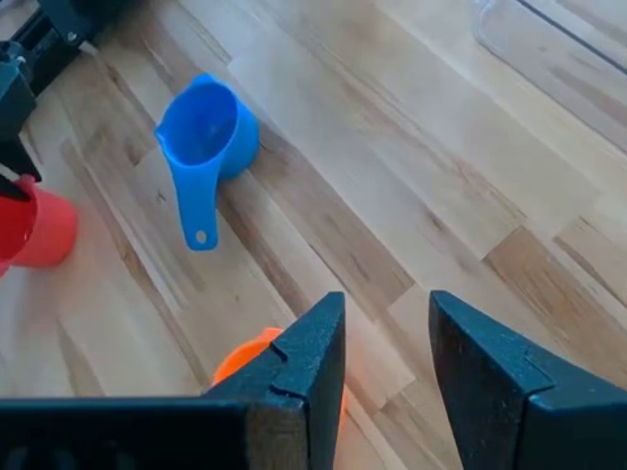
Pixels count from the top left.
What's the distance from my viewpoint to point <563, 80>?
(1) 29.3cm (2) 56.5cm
(1)
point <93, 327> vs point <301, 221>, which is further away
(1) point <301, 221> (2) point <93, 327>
(2)
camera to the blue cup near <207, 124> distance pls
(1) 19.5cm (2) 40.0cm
(2)
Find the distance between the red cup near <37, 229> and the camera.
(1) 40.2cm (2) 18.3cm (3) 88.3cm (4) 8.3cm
(1)
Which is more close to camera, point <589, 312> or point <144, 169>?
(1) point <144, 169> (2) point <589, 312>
(2)
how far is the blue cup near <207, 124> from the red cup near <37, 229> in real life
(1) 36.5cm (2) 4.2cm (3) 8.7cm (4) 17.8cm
(4)
